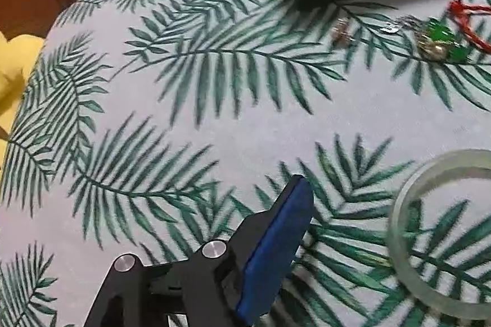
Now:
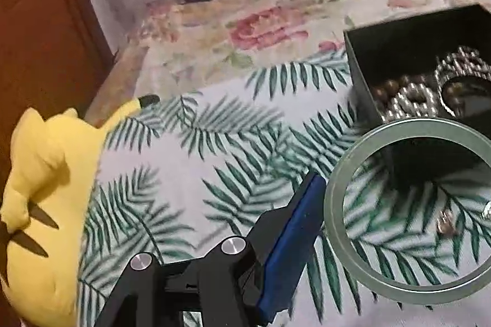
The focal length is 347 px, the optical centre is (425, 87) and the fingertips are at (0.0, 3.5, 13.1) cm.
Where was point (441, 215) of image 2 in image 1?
[336, 26]
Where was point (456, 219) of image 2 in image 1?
[354, 32]
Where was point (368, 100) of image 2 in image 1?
out of view
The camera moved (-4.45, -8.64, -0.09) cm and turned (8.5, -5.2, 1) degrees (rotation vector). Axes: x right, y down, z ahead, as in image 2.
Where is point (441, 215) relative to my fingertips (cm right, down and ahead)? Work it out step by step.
Match in image 1: (336, 26)
Lens distortion: small
With the camera's turn undone = (336, 26) rotated by (-8.5, 5.2, -1) degrees = (369, 80)
Parallax in y = 80 - 215 = -135 px
Pixels from centre = 80 - 87 = -7 px
Depth = (focal length * move down - pixels from centre * move ahead) / parallax = (347 * (-8.64) - (-7) * (-0.09)) / (-135) = (-2998.08 - 0.63) / (-135) = -2998.71 / (-135) = 22.2 cm
Right of the camera ~ 1.0 cm
Down from the camera ~ 8.6 cm
Offset = (right, down, depth) - fingertips = (1.0, 8.6, 22.2) - (0.0, 3.5, 13.1) = (1.0, 5.1, 9.1) cm
Between the fingers? no
